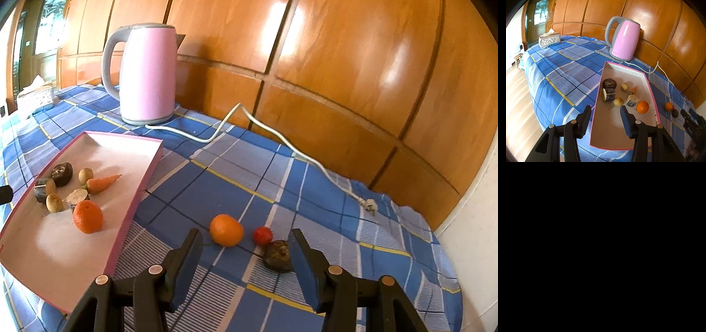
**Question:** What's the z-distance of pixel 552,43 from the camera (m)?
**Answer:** approx. 0.387 m

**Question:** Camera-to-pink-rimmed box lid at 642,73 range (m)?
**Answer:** approx. 0.316 m

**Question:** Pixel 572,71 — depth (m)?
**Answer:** approx. 0.261 m

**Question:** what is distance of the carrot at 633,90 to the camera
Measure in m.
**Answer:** approx. 0.238 m

